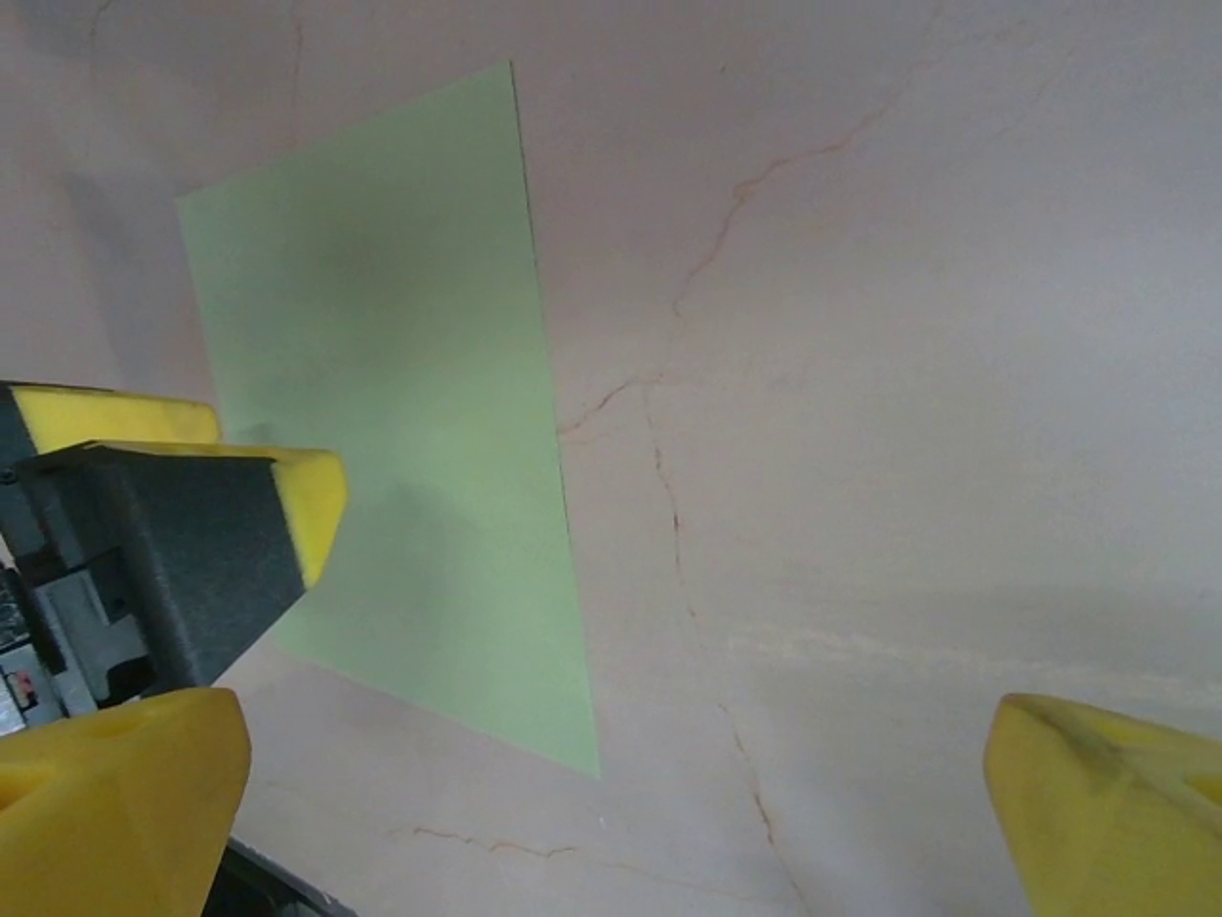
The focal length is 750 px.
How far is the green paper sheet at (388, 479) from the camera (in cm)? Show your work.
Physical span: about 19.3 cm
Edges: (344, 132), (418, 704)
Apparent span = sqrt((418 - 344)^2 + (704 - 132)^2) = 577 px
Distance = focal length * physical span / apparent span = 750 * 19.3 / 577 = 25.1 cm
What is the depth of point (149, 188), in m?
0.31
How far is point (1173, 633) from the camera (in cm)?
12.2
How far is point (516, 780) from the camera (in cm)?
24.5
